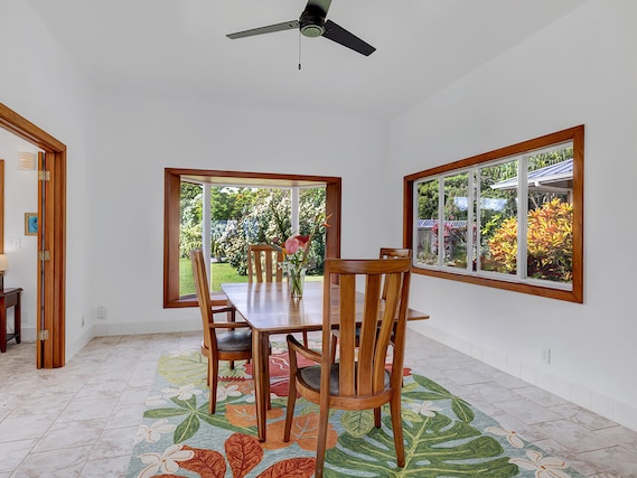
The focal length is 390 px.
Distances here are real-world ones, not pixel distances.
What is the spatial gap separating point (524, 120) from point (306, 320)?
263 cm

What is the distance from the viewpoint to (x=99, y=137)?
177 inches

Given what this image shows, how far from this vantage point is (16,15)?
8.47 ft

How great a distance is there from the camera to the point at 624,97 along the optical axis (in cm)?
259

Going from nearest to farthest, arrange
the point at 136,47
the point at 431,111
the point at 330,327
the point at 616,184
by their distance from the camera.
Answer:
the point at 330,327, the point at 616,184, the point at 136,47, the point at 431,111

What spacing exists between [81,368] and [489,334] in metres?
3.77

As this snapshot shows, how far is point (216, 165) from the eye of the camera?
4835mm

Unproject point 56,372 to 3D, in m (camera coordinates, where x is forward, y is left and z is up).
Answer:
(3.34, 2.29, -1.16)

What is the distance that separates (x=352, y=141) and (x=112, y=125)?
3.03m

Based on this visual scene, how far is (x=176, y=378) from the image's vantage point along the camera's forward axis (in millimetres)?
3224

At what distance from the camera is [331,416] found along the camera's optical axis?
2586 mm

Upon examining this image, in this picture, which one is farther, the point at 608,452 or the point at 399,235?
the point at 399,235

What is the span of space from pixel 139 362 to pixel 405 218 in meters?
3.49

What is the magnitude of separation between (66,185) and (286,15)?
2.52 meters

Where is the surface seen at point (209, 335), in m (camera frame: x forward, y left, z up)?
(2.52, 0.71, -0.63)

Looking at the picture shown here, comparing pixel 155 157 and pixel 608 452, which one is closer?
pixel 608 452

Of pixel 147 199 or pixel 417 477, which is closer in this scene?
pixel 417 477

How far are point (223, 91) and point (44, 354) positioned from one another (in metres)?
3.23

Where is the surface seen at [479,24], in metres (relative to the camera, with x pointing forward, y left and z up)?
(3.01, -1.24, 1.66)

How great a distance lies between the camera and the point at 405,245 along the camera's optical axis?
5089mm

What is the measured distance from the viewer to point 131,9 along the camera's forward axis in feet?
9.17

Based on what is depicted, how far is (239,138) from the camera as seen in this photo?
4923 mm

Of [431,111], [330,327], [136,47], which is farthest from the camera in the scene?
[431,111]
